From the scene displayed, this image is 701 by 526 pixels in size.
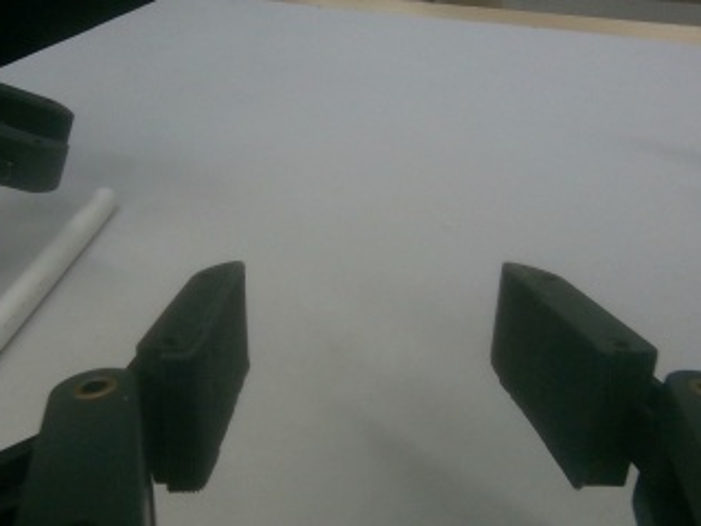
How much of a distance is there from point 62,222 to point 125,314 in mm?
84

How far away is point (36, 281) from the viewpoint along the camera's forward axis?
0.624 feet

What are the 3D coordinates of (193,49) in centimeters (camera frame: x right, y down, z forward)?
(-13.2, -17.9, 39.2)

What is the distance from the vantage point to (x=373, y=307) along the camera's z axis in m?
0.180

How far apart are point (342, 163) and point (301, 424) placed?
0.480 ft

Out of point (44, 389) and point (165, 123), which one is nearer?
point (44, 389)

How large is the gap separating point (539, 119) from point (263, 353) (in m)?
0.201

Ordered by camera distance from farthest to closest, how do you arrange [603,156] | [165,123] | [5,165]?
[165,123]
[603,156]
[5,165]

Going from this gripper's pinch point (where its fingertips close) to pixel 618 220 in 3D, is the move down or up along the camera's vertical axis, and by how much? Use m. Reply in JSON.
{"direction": "up", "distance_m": 0.025}

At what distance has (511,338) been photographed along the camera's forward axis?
9.3 cm

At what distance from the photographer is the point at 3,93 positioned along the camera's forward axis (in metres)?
0.198

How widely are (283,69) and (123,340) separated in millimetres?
245

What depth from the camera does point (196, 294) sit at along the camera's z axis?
3.30 inches

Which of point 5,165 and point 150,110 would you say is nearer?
point 5,165

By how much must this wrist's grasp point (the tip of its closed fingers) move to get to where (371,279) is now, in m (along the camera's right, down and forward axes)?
(0.005, 0.000, 0.078)

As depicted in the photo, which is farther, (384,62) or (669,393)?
(384,62)

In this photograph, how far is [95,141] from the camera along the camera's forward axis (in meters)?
0.293

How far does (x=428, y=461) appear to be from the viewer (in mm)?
138

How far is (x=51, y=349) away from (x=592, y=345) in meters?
0.184

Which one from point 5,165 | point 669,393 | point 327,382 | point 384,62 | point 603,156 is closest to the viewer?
point 669,393

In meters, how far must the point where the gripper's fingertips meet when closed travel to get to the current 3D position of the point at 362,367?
0.057

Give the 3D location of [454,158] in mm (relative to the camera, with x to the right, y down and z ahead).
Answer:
(53, -53, 246)

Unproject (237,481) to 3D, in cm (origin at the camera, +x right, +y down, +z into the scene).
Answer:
(-3.3, 6.3, 13.7)

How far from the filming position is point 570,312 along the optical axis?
79 millimetres

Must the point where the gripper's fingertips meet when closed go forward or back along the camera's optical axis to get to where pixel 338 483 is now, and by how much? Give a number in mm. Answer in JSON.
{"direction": "forward", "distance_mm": 22}

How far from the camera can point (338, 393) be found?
0.156 m

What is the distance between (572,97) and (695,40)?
6.56 inches
